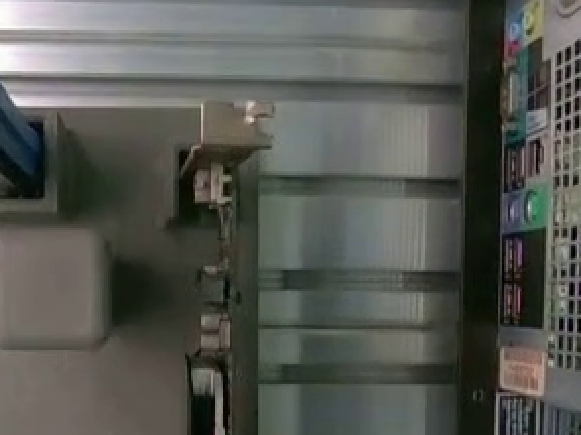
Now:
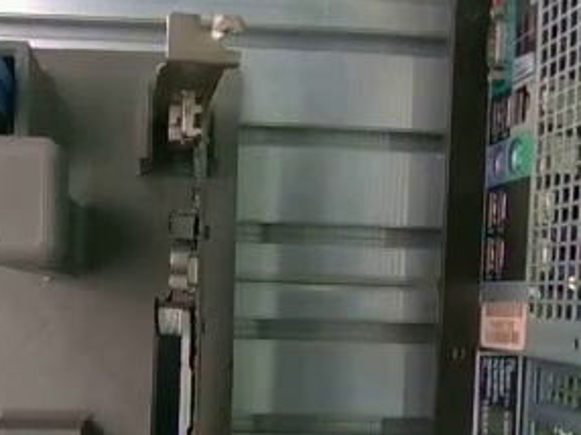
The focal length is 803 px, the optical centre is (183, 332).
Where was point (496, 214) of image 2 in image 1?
[513, 260]
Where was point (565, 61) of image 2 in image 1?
[579, 121]
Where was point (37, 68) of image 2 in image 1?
[64, 130]
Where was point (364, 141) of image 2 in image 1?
[381, 188]
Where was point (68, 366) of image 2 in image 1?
[97, 416]
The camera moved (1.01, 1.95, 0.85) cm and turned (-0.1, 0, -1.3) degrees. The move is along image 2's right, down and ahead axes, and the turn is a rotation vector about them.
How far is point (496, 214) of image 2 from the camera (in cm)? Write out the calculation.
Same point in image 1: (513, 260)
Lens distortion: small
Corrected for the turn = (513, 260) rotated by (0.1, 0, 1.3) degrees = (515, 266)
Parallax in y = 266 - 214 = 52 px
Pixels from centre = 266 - 332 = -66 px
Depth = (focal length × move down - pixels from centre × move ahead) / parallax = (803 × 1.95 - (-66) × 0.85) / 52 = (1565.85 - (-56.1)) / 52 = 1621.95 / 52 = 31.2 cm
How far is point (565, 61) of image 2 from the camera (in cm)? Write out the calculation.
Same point in image 1: (579, 121)
Lens distortion: small
Corrected for the turn = (579, 121) rotated by (0.1, 0, 1.3) degrees = (584, 129)
Parallax in y = 129 - 61 = 68 px
Pixels from centre = 129 - 332 = -203 px
Depth = (focal length × move down - pixels from centre × move ahead) / parallax = (803 × 1.95 - (-203) × 0.85) / 68 = (1565.85 - (-172.55)) / 68 = 1738.4 / 68 = 25.6 cm
